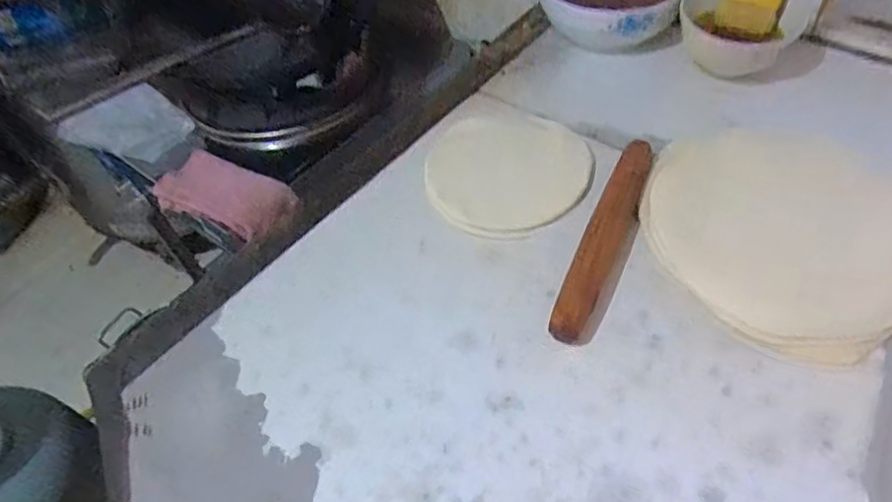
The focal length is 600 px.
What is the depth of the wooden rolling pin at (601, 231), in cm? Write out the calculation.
Edge pixels: (646, 141), (565, 343)
Physical size ~ 21.0 cm
Size in the image = sqrt((646 - 565)**2 + (343 - 141)**2) = 218 px
Distance from the camera = focal length * physical size / size in the image = 600 * 21.0 / 218 = 57.8 cm
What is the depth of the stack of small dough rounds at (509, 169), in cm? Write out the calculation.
Edge pixels: (423, 176), (592, 176)
Physical size ~ 18.0 cm
Size in the image = 592 - 423 = 169 px
Distance from the camera = focal length * physical size / size in the image = 600 * 18.0 / 169 = 63.9 cm
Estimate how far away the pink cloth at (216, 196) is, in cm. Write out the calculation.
Edge pixels: (165, 173), (280, 221)
Physical size ~ 17.5 cm
Size in the image = sqrt((280 - 165)**2 + (221 - 173)**2) = 125 px
Distance from the camera = focal length * physical size / size in the image = 600 * 17.5 / 125 = 84.0 cm
